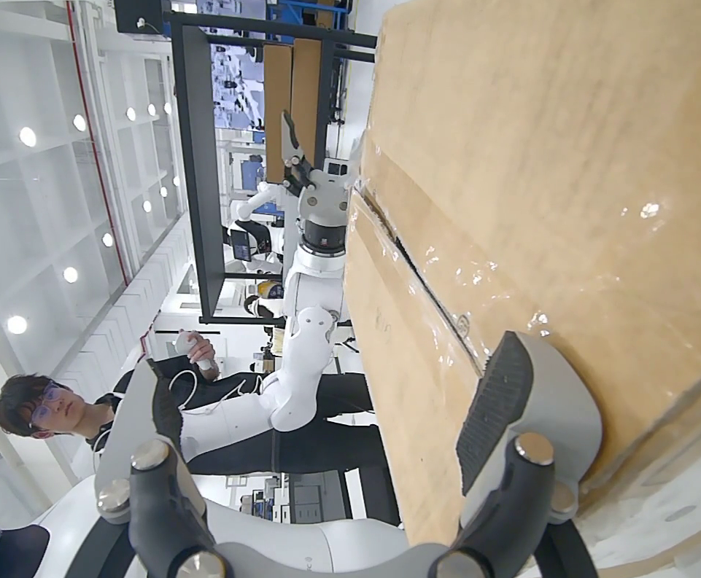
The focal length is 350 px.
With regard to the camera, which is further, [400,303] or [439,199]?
[400,303]

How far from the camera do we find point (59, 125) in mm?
3912

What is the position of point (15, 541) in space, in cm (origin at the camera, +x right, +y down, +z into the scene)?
(-43.5, 32.4, 40.1)

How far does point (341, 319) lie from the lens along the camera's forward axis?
0.53m

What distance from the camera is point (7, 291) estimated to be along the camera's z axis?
3234mm

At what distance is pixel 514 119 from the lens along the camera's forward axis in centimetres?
11.4

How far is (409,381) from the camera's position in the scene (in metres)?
0.20

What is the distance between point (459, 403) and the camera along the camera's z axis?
0.15 m

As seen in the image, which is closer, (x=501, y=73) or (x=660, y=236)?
(x=660, y=236)

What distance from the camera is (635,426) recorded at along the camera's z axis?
0.226 feet

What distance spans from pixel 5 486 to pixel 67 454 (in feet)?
1.66

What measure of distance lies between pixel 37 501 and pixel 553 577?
444.0 cm

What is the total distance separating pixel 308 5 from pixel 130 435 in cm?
377.4

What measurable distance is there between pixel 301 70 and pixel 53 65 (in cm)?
472.1

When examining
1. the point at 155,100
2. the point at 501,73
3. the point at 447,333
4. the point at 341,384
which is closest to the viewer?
the point at 501,73

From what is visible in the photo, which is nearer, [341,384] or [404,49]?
[404,49]

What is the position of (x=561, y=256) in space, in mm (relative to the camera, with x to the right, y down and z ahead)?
(55, -8, 93)

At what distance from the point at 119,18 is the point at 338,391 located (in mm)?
4029

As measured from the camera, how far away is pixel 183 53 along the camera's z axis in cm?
76.6

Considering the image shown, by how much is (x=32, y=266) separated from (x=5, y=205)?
62.9cm

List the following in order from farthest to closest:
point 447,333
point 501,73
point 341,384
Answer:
point 341,384
point 447,333
point 501,73

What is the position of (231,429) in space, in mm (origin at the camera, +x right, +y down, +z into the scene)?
(-213, 254, 613)

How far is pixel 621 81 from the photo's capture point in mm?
76
